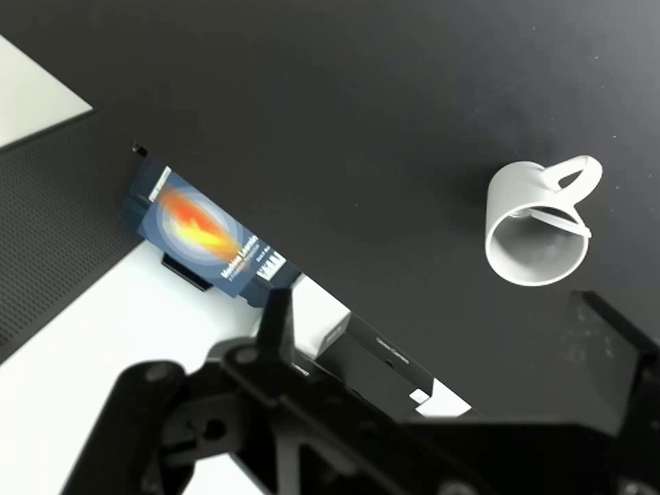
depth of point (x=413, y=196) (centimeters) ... 58.4
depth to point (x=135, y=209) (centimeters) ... 100.6
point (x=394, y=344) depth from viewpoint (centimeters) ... 69.6
